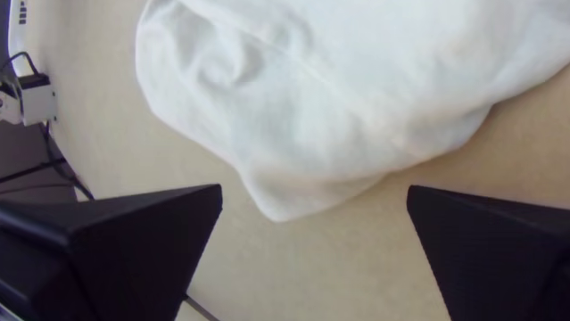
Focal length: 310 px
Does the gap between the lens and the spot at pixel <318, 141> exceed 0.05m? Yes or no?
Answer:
Yes.
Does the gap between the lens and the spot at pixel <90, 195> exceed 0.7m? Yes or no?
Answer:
No.
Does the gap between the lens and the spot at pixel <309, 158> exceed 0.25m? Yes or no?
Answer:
No.
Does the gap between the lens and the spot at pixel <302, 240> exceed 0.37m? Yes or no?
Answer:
No.
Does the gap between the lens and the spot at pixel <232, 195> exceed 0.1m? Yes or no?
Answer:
Yes.
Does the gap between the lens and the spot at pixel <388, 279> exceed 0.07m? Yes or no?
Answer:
Yes.
